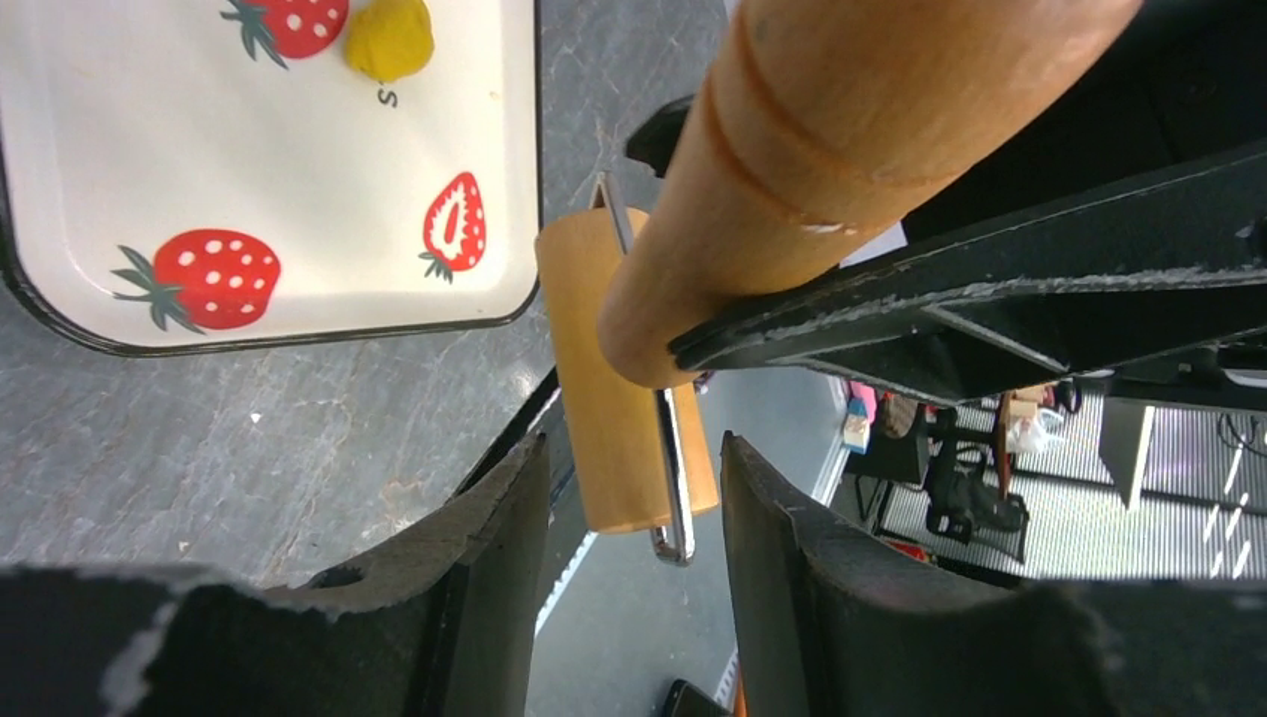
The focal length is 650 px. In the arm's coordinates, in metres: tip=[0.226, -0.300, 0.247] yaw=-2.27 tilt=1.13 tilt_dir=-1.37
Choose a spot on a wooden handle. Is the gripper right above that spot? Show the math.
Wooden handle: at (608, 407)
Spot straight below the gripper: (218, 373)
Gap right in the image ≈ 0.021 m
Gap up in the image ≈ 0.003 m
Image right, in the arm's axes = (cos(yaw), sin(yaw)) = (cos(-2.27), sin(-2.27)) = (-0.644, -0.765)
Image up, in the arm's axes = (-sin(yaw), cos(yaw)) = (0.765, -0.644)
Move = gap right × image right + gap up × image up = 0.021 × (-0.644, -0.765) + 0.003 × (0.765, -0.644) = (-0.011, -0.018) m
Target = tip + move = (0.226, -0.300) + (-0.011, -0.018) = (0.215, -0.318) m
Distance to move = √((-0.011)² + (-0.018)²) = 0.021 m
Lined up (within 0.02 m)? 0.021 ≥ 0.02, so no
